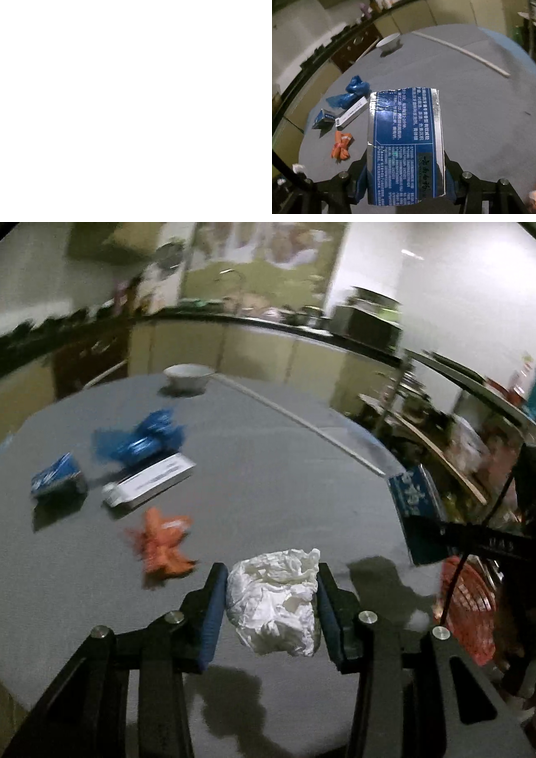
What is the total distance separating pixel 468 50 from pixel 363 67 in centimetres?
45.8

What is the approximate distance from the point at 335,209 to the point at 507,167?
7.37 inches

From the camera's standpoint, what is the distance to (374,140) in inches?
3.50

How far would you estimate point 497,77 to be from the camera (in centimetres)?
22.2

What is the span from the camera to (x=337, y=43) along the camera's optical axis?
713mm

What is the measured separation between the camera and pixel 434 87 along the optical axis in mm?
286

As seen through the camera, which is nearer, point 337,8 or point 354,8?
point 337,8

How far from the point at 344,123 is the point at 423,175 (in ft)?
1.024

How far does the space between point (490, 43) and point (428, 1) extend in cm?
110.5

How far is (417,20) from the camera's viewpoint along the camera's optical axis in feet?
3.971

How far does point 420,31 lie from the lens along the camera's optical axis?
0.601m

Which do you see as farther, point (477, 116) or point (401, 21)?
point (401, 21)

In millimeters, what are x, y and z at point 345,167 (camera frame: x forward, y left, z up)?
(251, 129, -131)

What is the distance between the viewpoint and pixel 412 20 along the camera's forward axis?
122.5 centimetres

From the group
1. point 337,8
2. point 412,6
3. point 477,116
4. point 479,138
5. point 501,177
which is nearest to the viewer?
point 501,177

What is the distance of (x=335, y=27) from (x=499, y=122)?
1.736 m

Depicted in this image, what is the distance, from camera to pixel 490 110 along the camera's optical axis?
0.188 m

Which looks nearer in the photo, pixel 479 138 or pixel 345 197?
pixel 345 197

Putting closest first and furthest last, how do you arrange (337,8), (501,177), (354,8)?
(501,177) < (337,8) < (354,8)

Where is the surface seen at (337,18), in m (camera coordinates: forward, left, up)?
(1.235, 0.814, 1.120)

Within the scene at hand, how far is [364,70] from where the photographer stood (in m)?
0.556

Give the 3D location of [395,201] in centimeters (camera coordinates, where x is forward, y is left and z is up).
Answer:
(7.3, 0.6, -6.3)

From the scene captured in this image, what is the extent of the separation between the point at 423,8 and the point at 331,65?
3.470 ft
